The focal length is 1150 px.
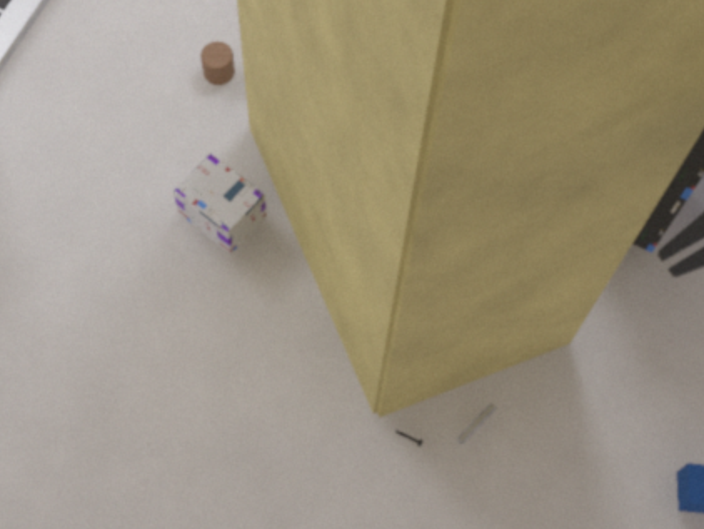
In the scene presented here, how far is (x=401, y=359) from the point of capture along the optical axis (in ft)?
2.615

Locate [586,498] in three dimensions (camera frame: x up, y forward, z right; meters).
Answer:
(-0.177, 0.905, 0.177)

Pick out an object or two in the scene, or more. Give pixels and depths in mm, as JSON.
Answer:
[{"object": "block", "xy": [703, 489], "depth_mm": 880}, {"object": "cylinder", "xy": [217, 62], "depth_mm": 1011}]

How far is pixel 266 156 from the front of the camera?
3.220 feet

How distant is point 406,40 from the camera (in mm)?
478

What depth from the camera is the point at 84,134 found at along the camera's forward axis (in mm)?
1013

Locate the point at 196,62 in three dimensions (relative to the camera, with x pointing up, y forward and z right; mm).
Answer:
(186, 1045, -143)

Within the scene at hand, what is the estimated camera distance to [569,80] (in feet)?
1.662

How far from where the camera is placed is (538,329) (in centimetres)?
87.1

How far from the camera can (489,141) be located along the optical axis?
1.737 ft

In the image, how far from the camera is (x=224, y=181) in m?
0.949
